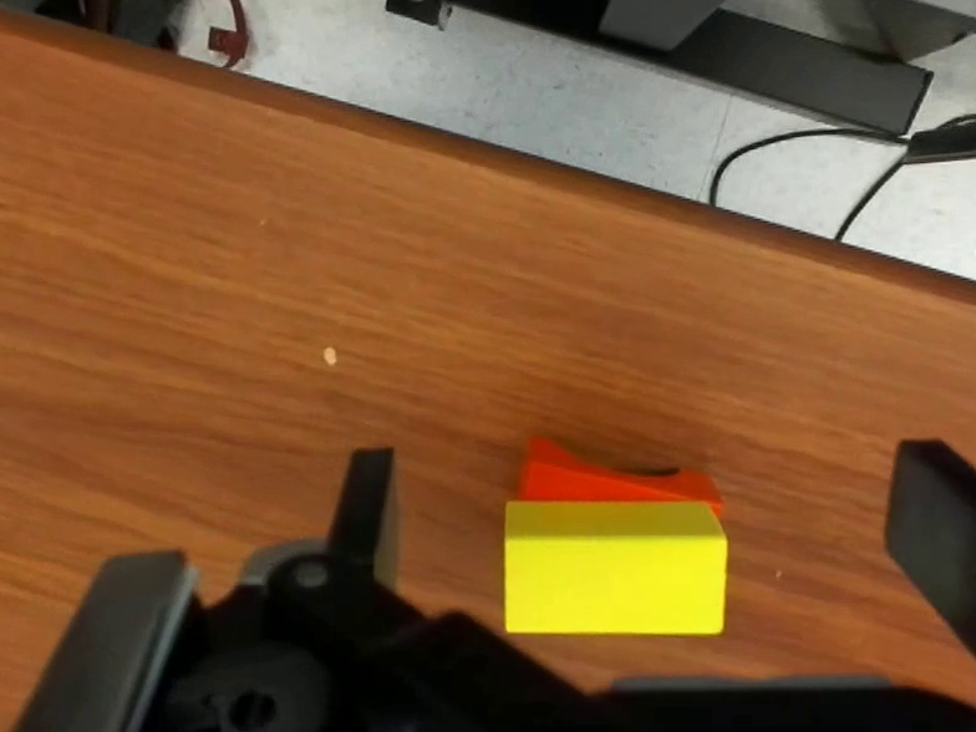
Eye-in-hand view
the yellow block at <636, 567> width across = 3.6 cm
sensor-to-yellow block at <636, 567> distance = 24.9 cm
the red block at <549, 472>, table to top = 2.8 cm
